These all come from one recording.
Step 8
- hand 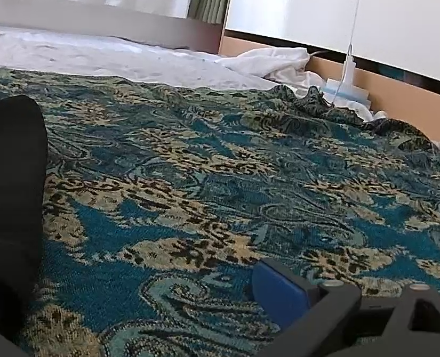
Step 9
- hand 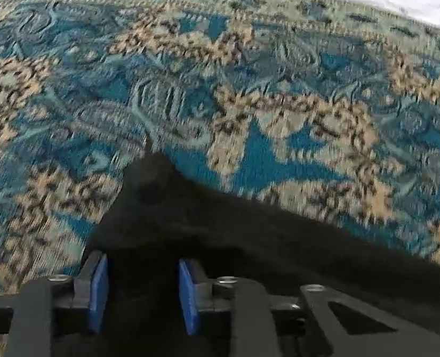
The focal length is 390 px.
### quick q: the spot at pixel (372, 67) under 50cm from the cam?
Yep

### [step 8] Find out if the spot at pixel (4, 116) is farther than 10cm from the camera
Yep

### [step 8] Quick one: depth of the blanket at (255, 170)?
Approx. 34.9cm

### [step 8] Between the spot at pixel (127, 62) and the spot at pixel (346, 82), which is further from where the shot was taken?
The spot at pixel (346, 82)

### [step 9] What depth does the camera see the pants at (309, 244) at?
Approx. 16.0cm

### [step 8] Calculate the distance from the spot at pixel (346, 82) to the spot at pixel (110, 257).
Approx. 100.6cm

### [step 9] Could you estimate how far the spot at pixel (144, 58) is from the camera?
Approx. 28.4cm

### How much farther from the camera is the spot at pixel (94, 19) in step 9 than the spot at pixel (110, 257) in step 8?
14.0cm

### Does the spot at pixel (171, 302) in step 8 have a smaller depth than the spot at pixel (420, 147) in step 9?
Yep

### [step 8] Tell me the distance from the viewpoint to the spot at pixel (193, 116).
Approx. 47.2cm

